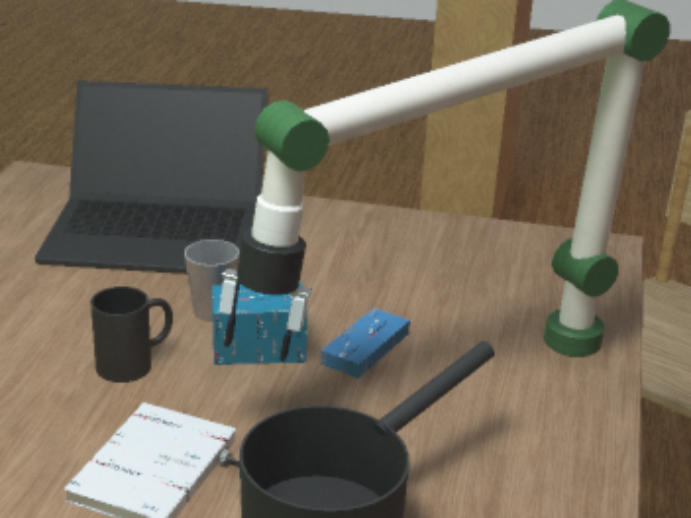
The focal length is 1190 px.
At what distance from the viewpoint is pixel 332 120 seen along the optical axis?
121.4 cm

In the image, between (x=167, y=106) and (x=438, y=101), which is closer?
(x=438, y=101)

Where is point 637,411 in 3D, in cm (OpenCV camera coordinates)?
(34.2, 18.0, 145.3)

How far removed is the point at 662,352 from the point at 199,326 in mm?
1205

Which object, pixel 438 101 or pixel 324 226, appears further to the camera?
pixel 324 226

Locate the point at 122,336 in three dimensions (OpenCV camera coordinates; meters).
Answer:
(-0.269, 0.093, 1.419)

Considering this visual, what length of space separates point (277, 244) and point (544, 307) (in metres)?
0.545

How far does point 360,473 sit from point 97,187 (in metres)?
0.794

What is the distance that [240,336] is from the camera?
1.479 m

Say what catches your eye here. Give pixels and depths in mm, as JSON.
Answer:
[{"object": "book", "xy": [150, 467], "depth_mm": 1281}, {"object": "cup", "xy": [209, 271], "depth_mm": 1538}, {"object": "mug", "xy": [124, 332], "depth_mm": 1417}, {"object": "box", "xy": [256, 330], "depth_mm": 1477}]

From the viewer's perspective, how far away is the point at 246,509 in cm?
118.0

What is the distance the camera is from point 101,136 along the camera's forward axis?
6.162 ft

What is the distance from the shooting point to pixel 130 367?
1.443 meters

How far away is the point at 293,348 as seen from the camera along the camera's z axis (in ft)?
4.910

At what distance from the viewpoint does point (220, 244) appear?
5.232 ft

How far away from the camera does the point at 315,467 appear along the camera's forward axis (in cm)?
130.0

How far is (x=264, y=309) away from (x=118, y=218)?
1.453 ft
